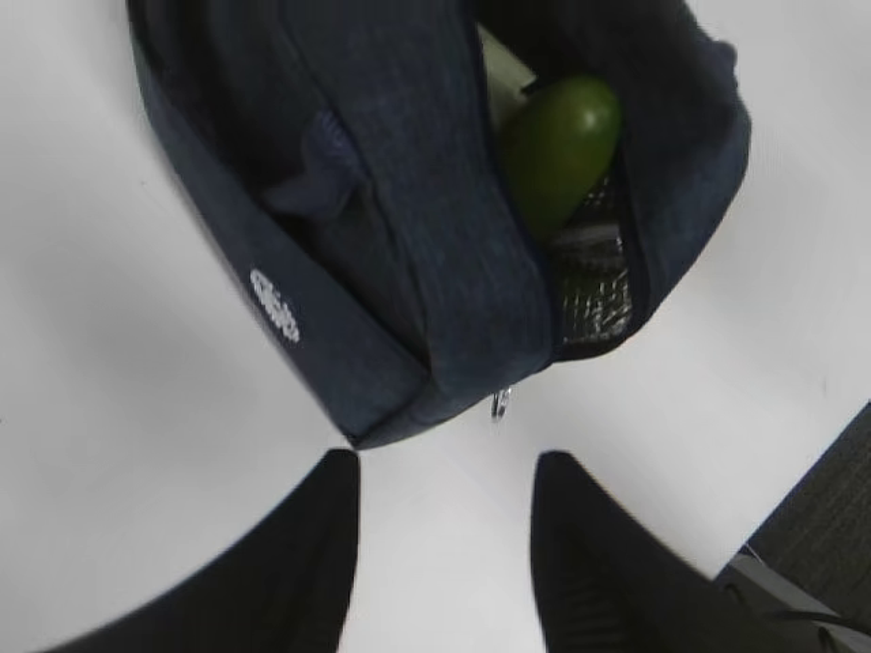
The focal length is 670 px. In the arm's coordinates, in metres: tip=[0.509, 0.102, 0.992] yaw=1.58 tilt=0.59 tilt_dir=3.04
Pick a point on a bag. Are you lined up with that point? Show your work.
Bag: pixel (396, 231)
Going straight down, the gripper lands at: (409, 471)
Offset right in the picture ≈ -0.010 m
Offset up in the picture ≈ 0.057 m
Picture right, in the arm's axes = (cos(yaw), sin(yaw)) = (cos(1.58), sin(1.58)) = (-0.009, 1.000)
Picture up, in the arm's axes = (-sin(yaw), cos(yaw)) = (-1.000, -0.009)
Move = offset right × picture right + offset up × picture up = -0.010 × (-0.009, 1.000) + 0.057 × (-1.000, -0.009) = (-0.057, -0.011) m
Target = tip + move = (0.509, 0.102) + (-0.057, -0.011) = (0.452, 0.091) m
Length of the move = √((-0.057)² + (-0.011)²) = 0.058 m
Lined up (within 0.02 m)? 0.058 ≥ 0.02, so no
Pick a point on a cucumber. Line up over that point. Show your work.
Cucumber: pixel (558, 143)
Going straight down, the gripper lands at: (409, 471)
Offset right in the picture ≈ 0.038 m
Offset up in the picture ≈ 0.101 m
Picture right, in the arm's axes = (cos(yaw), sin(yaw)) = (cos(1.58), sin(1.58)) = (-0.009, 1.000)
Picture up, in the arm's axes = (-sin(yaw), cos(yaw)) = (-1.000, -0.009)
Move = offset right × picture right + offset up × picture up = 0.038 × (-0.009, 1.000) + 0.101 × (-1.000, -0.009) = (-0.101, 0.037) m
Target = tip + move = (0.509, 0.102) + (-0.101, 0.037) = (0.408, 0.139) m
Length of the move = √((-0.101)² + 0.037²) = 0.108 m
Lined up before moving (within 0.02 m)? 0.108 ≥ 0.02, so no
